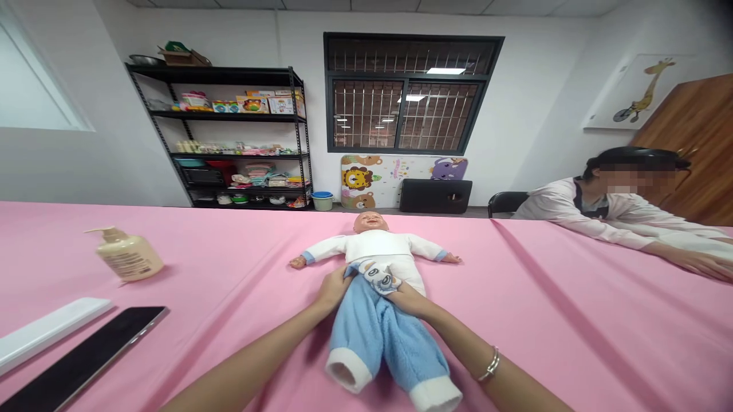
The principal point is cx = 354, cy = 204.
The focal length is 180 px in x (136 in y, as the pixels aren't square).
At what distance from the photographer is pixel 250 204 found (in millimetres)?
2489

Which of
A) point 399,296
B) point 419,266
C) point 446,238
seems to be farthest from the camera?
point 446,238

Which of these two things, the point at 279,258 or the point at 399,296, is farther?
the point at 279,258

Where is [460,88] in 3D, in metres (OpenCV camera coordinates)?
(1.170, -1.701, 2.011)

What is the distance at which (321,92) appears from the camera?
1.909 metres

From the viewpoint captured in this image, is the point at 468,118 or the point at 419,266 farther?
the point at 468,118

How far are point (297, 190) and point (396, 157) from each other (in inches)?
53.76

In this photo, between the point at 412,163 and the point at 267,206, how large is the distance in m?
2.036

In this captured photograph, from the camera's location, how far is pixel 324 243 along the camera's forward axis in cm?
52.2

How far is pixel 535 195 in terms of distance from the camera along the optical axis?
103.7cm

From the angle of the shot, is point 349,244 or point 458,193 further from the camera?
point 458,193

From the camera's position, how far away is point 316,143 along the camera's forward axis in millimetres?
2173

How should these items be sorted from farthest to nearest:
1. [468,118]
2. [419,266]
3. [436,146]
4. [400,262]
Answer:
1. [436,146]
2. [468,118]
3. [419,266]
4. [400,262]

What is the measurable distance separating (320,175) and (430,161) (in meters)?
1.453

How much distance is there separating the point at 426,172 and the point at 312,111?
1659 millimetres

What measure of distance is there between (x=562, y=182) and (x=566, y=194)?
0.114m

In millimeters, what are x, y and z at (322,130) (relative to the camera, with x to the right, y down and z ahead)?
(-360, -1135, 2084)

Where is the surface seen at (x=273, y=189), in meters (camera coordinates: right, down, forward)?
(-1.035, -0.268, 2.326)

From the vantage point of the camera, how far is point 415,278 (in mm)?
403

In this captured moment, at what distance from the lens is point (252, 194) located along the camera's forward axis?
2.413 meters

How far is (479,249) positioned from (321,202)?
188.2 cm

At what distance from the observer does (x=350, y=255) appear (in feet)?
1.545

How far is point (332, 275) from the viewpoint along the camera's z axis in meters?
0.369
